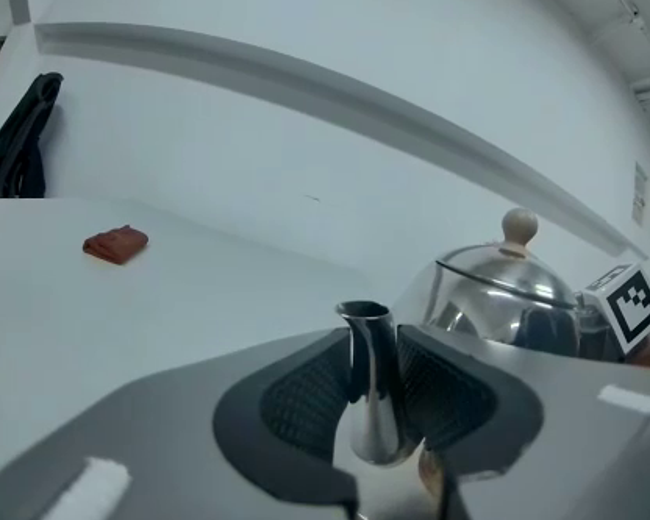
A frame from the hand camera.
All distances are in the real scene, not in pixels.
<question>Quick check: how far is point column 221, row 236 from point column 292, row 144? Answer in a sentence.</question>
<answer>In the real scene, point column 221, row 236 and point column 292, row 144 are separated by 47.3 centimeters, point to point.</answer>
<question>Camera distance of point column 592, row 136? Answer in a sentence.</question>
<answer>The estimated depth of point column 592, row 136 from the camera is 77.9 centimeters.</answer>
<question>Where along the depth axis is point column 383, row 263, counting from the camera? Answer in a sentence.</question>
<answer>The camera sees point column 383, row 263 at a depth of 105.9 centimeters.</answer>
